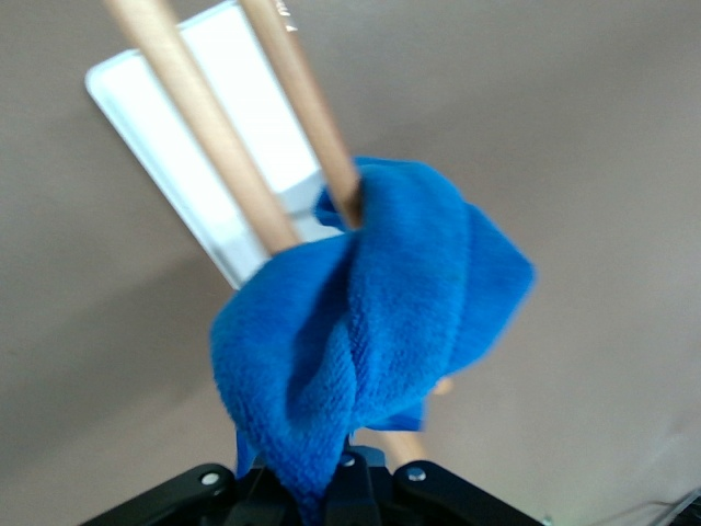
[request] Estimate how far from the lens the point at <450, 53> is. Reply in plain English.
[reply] Close to 30.5 cm.
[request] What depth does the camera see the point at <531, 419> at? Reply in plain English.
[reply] Close to 47.5 cm.
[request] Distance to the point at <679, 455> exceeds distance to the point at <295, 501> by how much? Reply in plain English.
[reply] The point at <679, 455> is farther by 55.5 cm.
